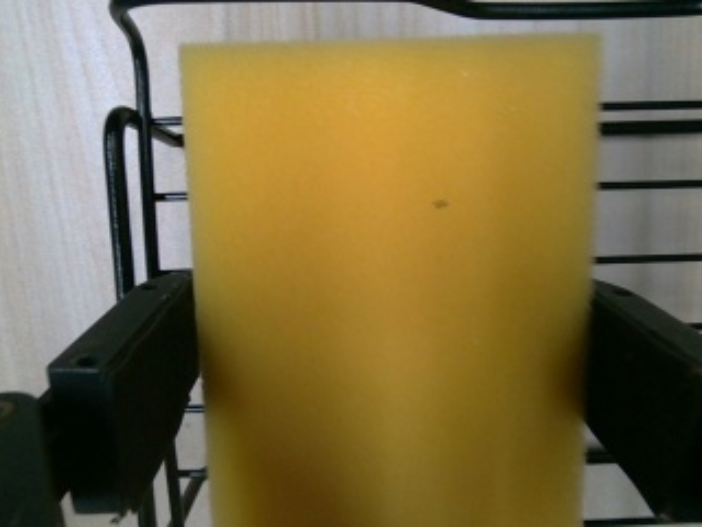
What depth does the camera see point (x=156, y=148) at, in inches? 5.6 inches.
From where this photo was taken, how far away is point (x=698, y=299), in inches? 6.2 inches.
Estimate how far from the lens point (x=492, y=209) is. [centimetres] 7.5 centimetres.
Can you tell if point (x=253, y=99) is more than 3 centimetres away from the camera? Yes.
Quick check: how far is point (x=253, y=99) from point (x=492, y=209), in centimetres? 3.9 centimetres.
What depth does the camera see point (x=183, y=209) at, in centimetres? 14.4 centimetres.
